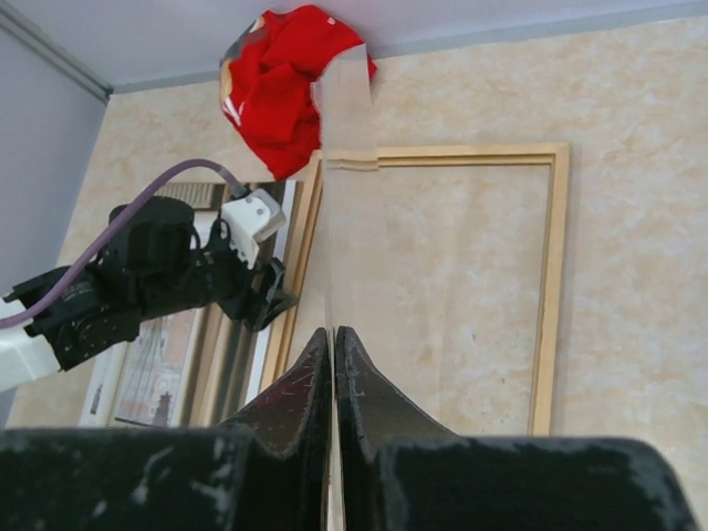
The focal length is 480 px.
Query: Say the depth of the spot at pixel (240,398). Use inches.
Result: About 24.4 inches
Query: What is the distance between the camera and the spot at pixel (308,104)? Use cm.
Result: About 66.2 centimetres
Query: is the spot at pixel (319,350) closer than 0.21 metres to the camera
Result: Yes
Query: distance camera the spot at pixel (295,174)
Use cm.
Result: About 69.8 centimetres
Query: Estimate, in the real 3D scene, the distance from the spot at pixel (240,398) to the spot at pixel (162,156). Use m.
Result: About 0.448 metres
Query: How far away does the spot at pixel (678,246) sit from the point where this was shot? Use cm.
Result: About 49.6 centimetres
